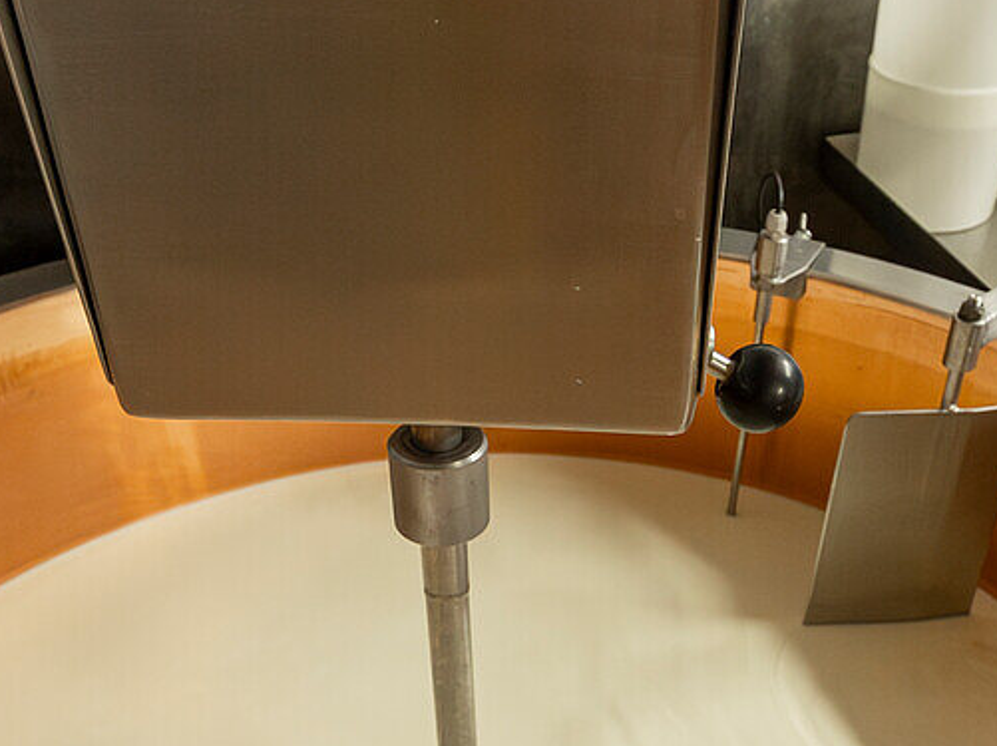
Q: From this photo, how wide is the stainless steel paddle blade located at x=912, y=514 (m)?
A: Approx. 0.103 m.
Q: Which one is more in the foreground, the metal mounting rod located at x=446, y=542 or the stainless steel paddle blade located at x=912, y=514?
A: The metal mounting rod.
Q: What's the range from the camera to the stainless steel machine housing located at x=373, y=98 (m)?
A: Approx. 0.447 m.
